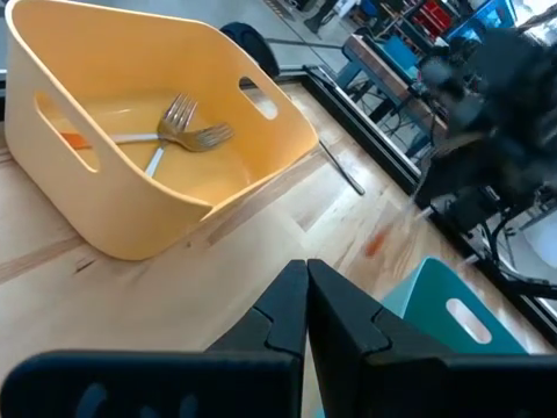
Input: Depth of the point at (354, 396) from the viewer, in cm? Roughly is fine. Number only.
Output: 6
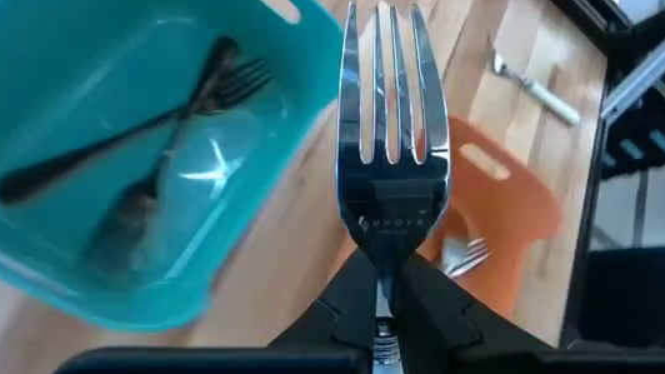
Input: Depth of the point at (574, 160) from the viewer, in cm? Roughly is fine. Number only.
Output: 45
